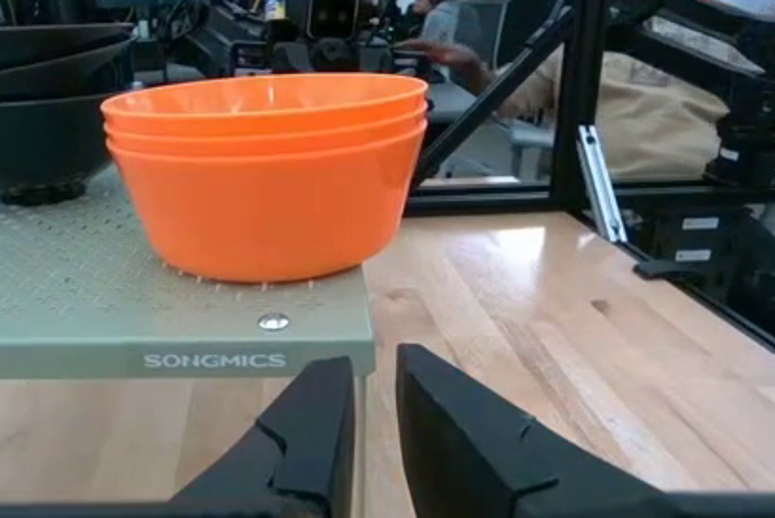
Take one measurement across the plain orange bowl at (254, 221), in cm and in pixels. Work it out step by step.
Actual size ~ 9.3 cm
Edge pixels: (138, 214), (405, 203)
Size in the image = sqrt((405 - 138)**2 + (214 - 203)**2) = 267 px
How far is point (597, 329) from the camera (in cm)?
50.5
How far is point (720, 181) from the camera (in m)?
0.810
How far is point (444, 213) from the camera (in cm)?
78.5
